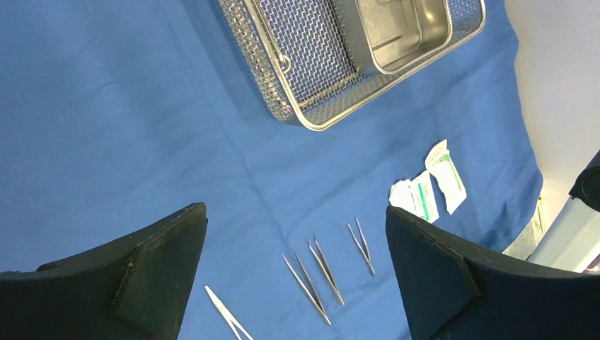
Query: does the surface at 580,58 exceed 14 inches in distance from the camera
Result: Yes.
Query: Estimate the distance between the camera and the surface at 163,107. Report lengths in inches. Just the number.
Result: 11.3
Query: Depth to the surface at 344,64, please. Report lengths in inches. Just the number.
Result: 15.2
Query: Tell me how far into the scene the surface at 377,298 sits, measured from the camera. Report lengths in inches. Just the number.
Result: 18.4
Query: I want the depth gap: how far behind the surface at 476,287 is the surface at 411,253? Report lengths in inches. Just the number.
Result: 1.6
